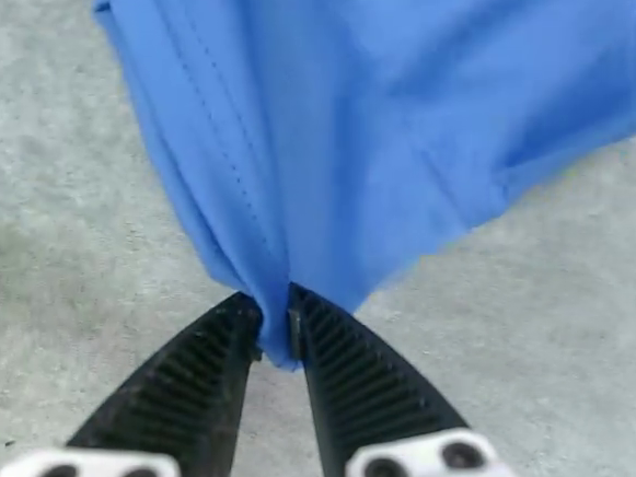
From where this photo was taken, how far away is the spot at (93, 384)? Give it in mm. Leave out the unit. 251
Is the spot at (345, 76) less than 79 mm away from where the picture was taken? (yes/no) No.
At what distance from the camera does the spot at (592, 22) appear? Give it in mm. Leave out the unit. 189
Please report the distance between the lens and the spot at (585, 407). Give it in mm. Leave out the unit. 291
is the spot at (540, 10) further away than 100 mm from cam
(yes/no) Yes.
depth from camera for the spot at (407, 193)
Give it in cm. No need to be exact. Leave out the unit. 21
